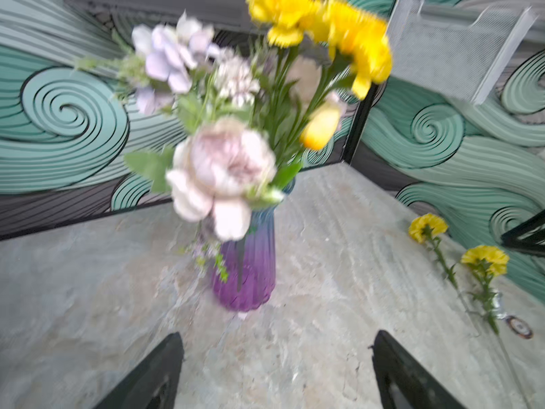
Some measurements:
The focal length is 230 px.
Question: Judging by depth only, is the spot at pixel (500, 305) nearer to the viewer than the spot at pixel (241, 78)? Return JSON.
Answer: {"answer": false}

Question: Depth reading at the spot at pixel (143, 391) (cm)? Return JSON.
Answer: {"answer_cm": 6.6}

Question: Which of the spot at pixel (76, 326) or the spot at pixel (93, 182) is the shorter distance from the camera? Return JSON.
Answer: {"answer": "spot at pixel (76, 326)"}

